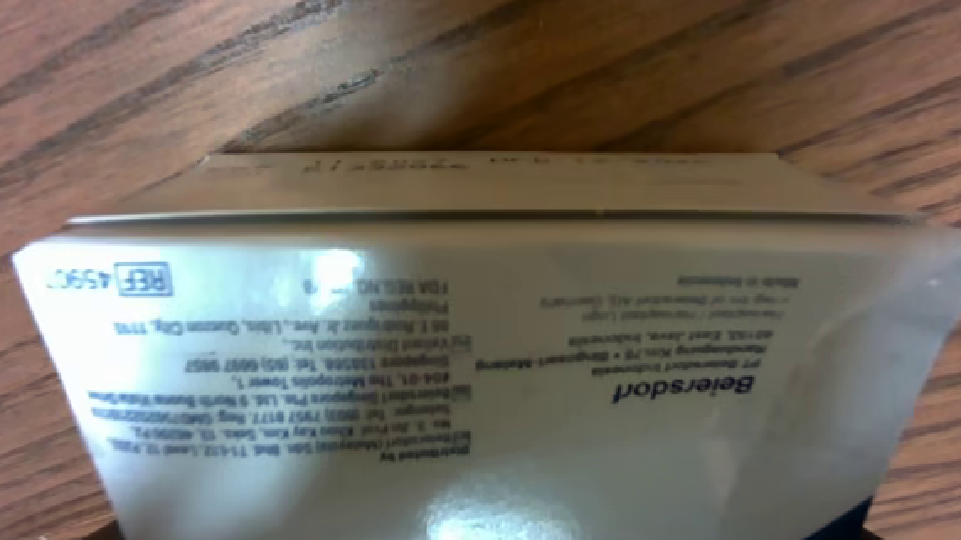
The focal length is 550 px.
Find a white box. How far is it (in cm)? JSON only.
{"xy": [470, 370], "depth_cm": 4.8}
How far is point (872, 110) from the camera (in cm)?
7.3
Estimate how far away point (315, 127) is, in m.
0.074
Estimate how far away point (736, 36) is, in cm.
6.9
